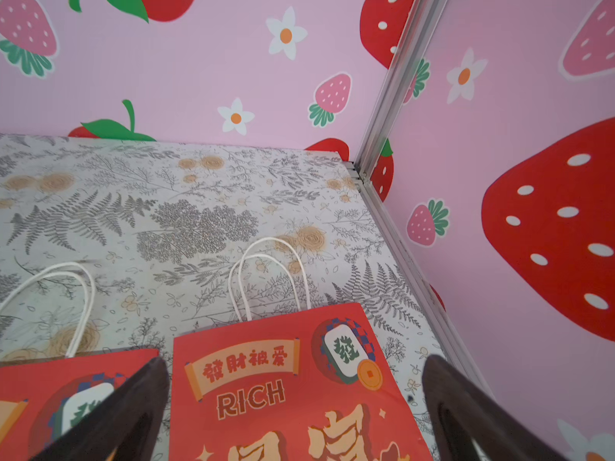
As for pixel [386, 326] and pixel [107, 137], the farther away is pixel [107, 137].
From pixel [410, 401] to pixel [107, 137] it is 573 mm.
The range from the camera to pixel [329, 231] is 402 mm.
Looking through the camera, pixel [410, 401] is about 273 mm away.
